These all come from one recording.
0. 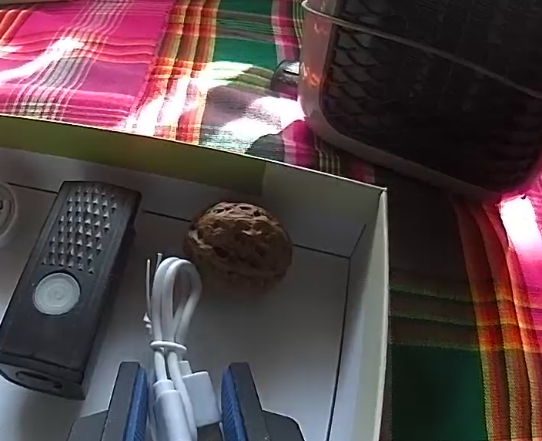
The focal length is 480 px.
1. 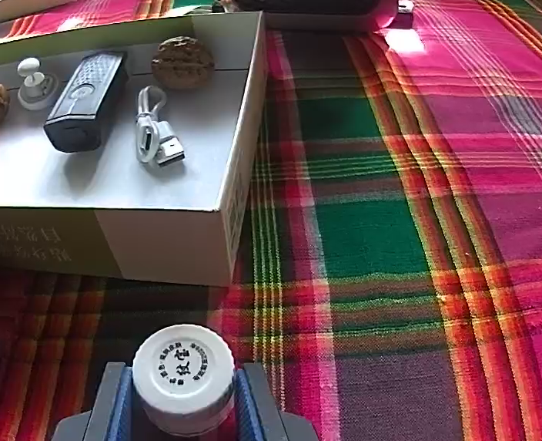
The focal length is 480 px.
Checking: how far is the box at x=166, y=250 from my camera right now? By my estimate, the box at x=166, y=250 is 143 mm from the camera.
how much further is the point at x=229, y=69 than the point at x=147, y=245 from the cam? The distance from the camera to the point at x=229, y=69 minus the distance to the point at x=147, y=245 comes out to 111 mm.
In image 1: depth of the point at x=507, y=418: Seen from the camera, the point at x=507, y=418 lies at a depth of 119 mm.
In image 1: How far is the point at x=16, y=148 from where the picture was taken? Relative to the camera, the point at x=16, y=148 sits at a depth of 218 mm.
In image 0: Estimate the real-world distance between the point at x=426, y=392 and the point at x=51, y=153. The distance from the point at x=426, y=392 to the point at x=51, y=153 is 149 mm.
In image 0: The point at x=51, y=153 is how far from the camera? From the lens, the point at x=51, y=153 is about 150 mm away.
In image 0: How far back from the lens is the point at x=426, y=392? Relative to the camera, the point at x=426, y=392 sits at a depth of 141 mm.
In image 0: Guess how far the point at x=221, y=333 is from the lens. In camera coordinates, the point at x=221, y=333 has a depth of 140 mm.
